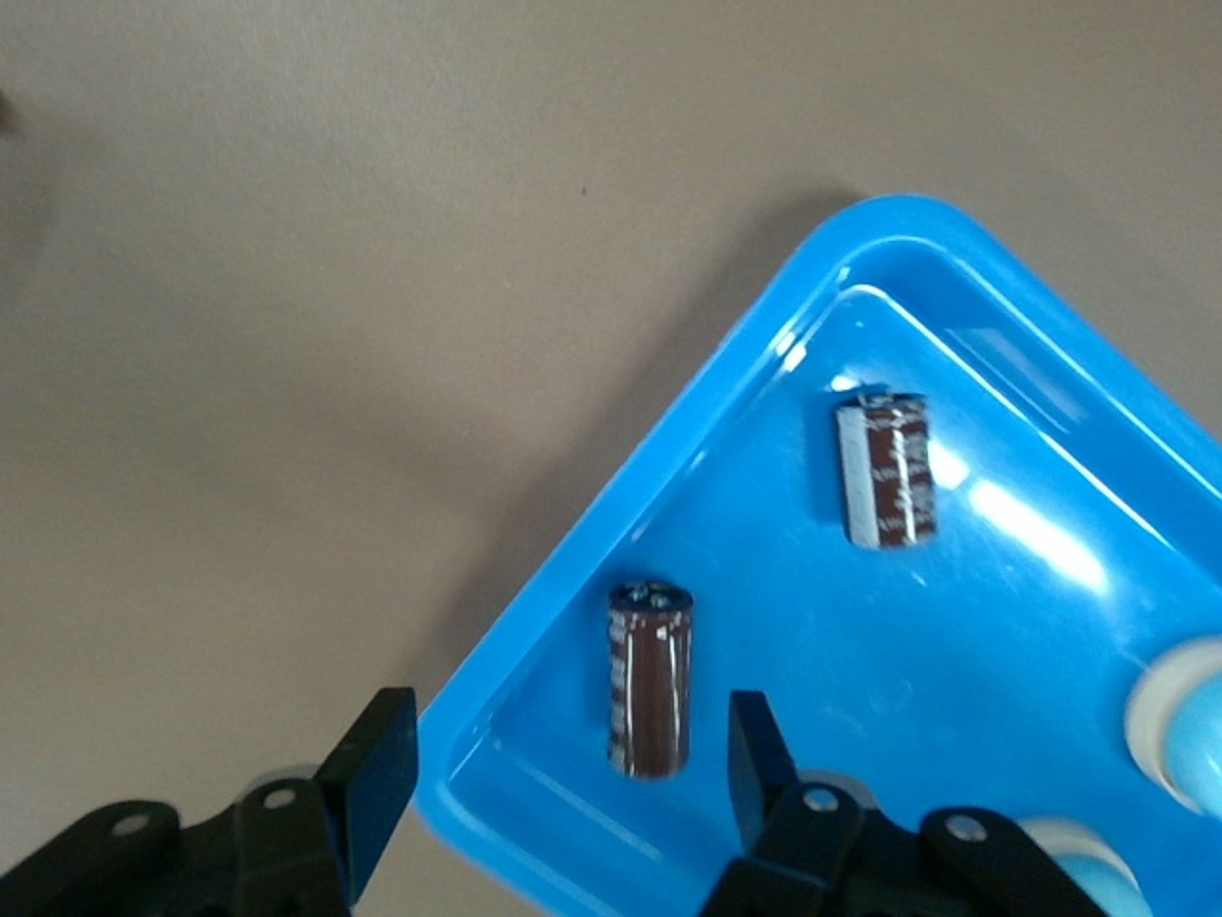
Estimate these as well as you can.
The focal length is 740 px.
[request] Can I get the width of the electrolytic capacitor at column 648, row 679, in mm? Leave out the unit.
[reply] 27
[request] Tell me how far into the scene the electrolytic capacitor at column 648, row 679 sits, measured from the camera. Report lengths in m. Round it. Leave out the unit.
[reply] 0.24
